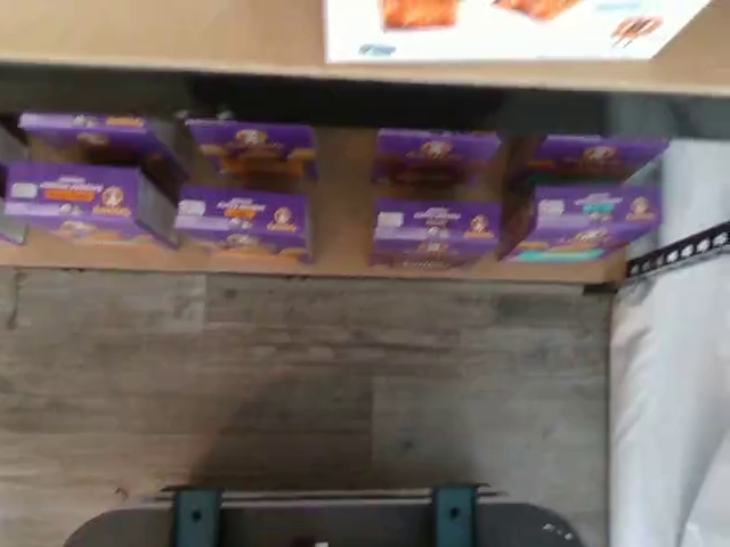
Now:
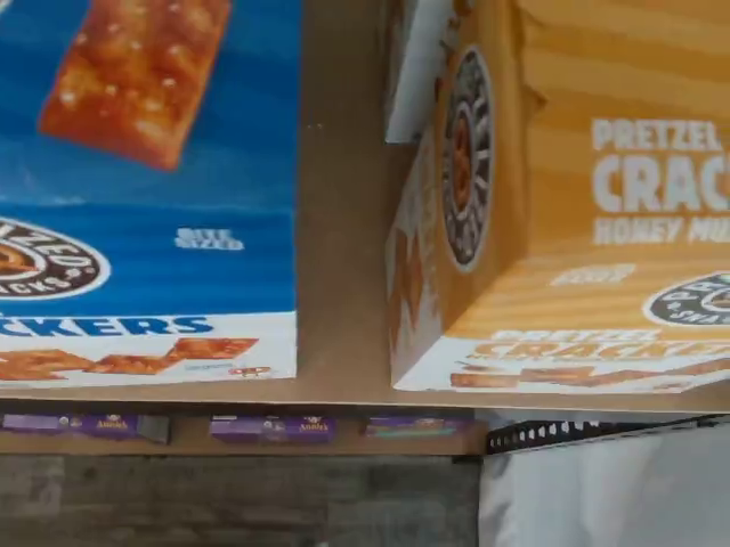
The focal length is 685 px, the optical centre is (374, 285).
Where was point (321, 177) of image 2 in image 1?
out of view
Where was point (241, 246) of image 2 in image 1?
out of view
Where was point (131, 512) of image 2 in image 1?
[272, 330]
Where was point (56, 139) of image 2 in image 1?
out of view
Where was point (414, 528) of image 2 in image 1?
[544, 353]
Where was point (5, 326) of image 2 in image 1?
out of view
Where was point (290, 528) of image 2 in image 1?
[423, 350]
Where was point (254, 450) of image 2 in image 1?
[393, 273]
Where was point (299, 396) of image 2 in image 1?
[657, 80]
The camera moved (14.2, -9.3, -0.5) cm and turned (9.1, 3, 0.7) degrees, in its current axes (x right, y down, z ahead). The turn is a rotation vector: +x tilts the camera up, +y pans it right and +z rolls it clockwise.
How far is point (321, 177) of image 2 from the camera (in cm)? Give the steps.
Match in image 1: out of view, so can't triangulate
Estimated depth: about 35.3 cm
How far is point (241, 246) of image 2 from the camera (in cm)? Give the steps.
Match in image 1: out of view, so can't triangulate
Estimated depth: about 14.3 cm
